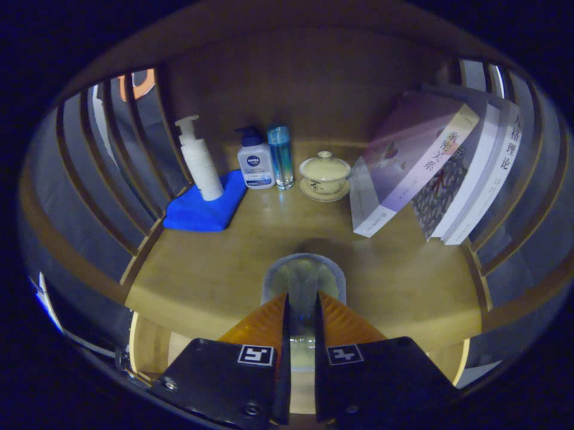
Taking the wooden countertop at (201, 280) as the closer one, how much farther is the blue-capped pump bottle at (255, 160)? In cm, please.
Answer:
Approximately 8.6 cm
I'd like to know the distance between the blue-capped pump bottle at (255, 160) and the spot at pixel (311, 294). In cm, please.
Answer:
Approximately 25.9 cm
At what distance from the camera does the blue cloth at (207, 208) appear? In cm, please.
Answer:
Approximately 30.4 cm
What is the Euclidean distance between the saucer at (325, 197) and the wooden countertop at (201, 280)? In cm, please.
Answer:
Approximately 23.6 cm
